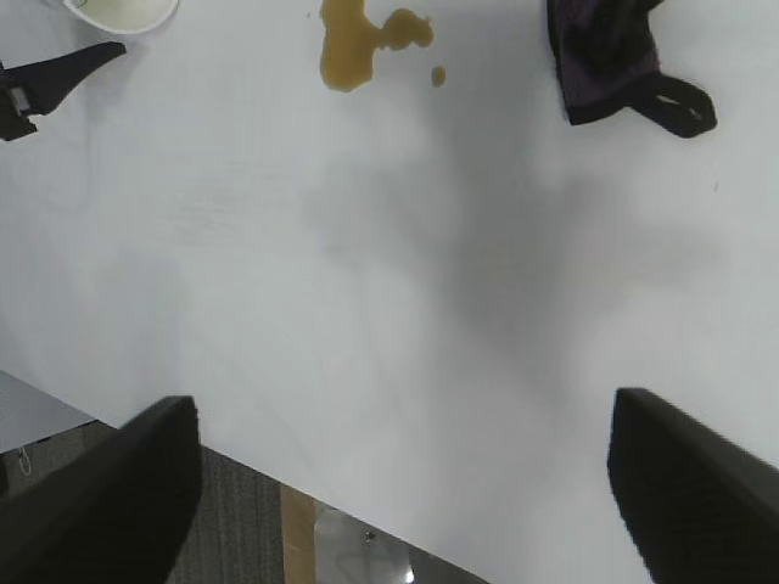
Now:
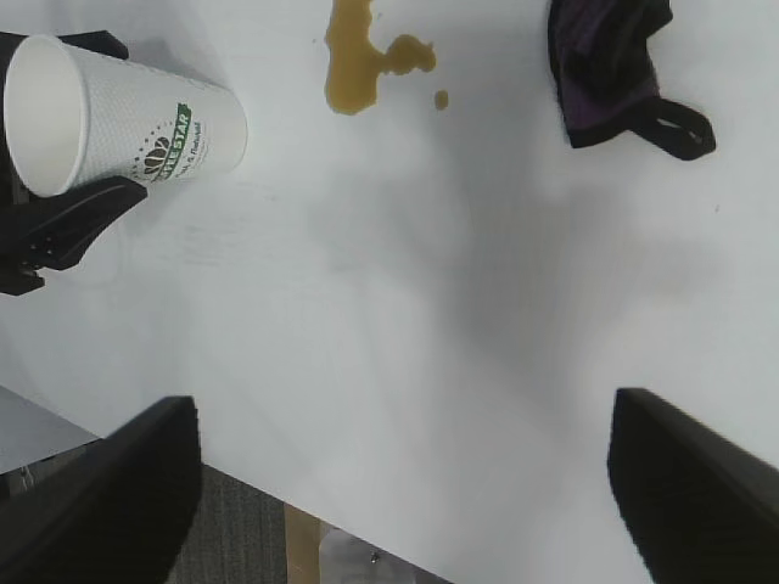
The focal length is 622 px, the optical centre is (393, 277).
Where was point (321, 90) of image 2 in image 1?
[316, 66]
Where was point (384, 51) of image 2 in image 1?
[380, 26]
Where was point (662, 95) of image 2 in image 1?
[663, 71]
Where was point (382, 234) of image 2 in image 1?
[378, 213]
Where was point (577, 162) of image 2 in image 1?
[576, 140]
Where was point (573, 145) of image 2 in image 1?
[572, 122]
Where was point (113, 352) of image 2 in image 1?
[107, 333]
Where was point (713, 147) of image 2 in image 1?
[714, 124]
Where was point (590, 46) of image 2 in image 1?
[591, 20]
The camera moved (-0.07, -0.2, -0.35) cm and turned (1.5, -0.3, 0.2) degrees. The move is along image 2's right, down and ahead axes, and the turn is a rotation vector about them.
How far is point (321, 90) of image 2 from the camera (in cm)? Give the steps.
Match in image 1: (316, 66)
Lens distortion: small
With the camera's turn undone = (316, 66) rotated by (-1.5, 0.3, -0.2) degrees = (319, 84)
Shift in y = 84 - 90 = -6 px, too small to triangulate
Estimated depth: about 36.6 cm
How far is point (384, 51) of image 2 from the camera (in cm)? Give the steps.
Match in image 1: (380, 26)
Lens distortion: small
With the camera's turn undone = (380, 26) rotated by (-1.5, 0.3, -0.2) degrees = (383, 45)
Shift in y = 45 - 51 = -6 px, too small to triangulate
Estimated depth: about 33.8 cm
